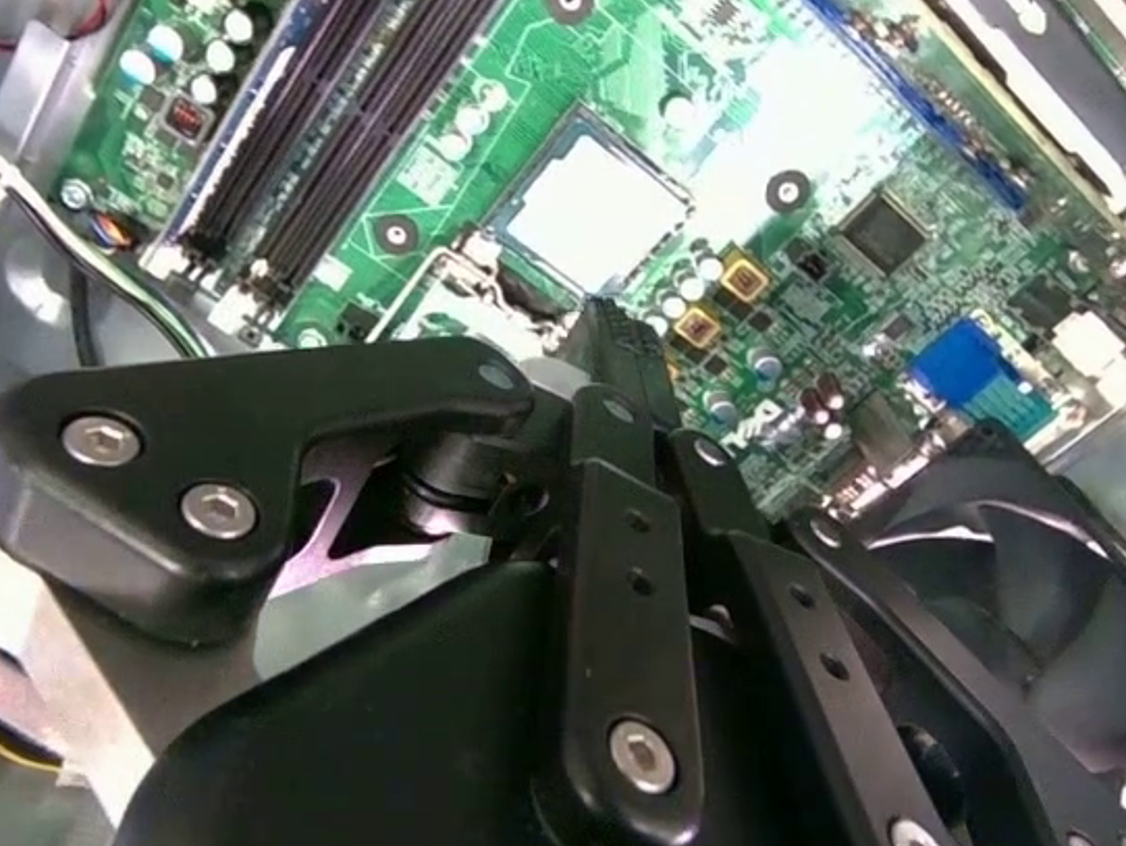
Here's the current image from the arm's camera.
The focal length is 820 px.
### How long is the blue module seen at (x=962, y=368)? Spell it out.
four centimetres

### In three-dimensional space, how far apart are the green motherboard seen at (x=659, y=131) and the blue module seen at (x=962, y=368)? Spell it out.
eleven centimetres

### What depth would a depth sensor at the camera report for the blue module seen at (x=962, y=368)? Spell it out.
twenty-three centimetres

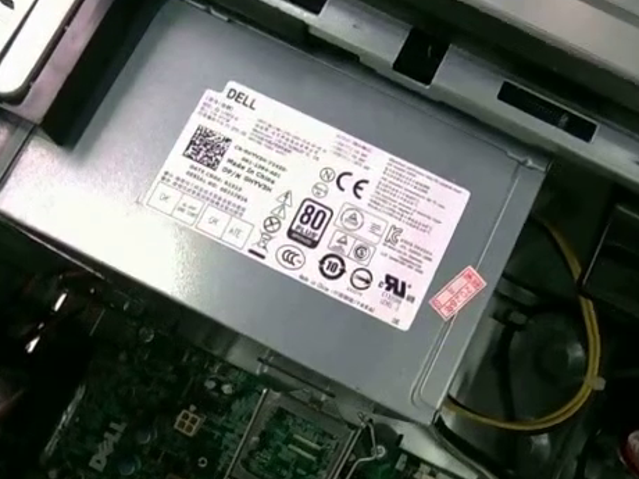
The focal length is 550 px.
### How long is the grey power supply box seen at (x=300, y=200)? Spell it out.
twelve centimetres

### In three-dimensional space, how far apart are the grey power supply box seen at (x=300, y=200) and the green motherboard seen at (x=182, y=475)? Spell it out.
eighteen centimetres

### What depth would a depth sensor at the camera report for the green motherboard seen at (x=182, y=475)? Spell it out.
twenty-seven centimetres

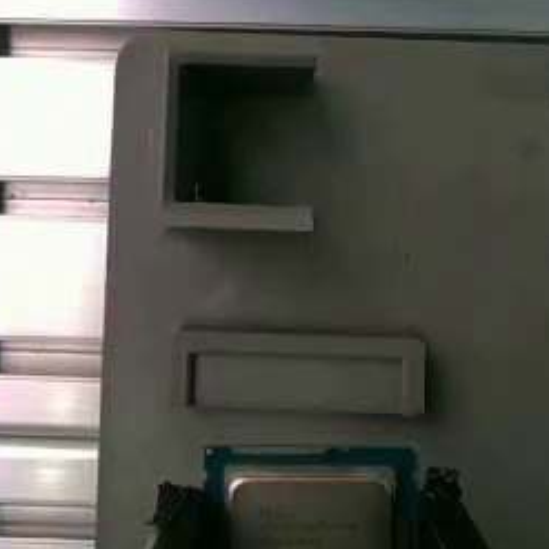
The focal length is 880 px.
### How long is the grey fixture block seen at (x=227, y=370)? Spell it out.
six centimetres

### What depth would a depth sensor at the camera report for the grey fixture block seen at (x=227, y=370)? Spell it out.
twenty centimetres

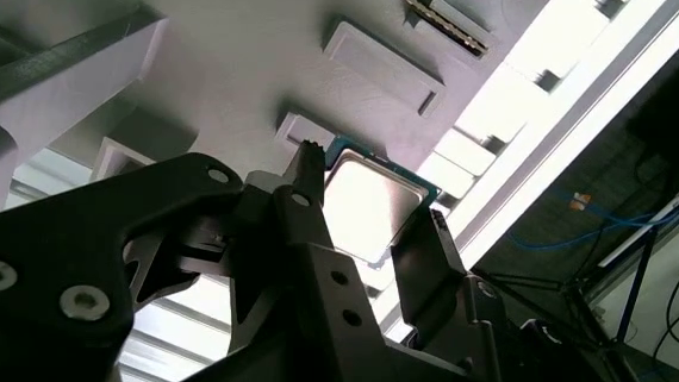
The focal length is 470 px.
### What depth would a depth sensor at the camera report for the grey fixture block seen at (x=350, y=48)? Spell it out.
twenty-one centimetres

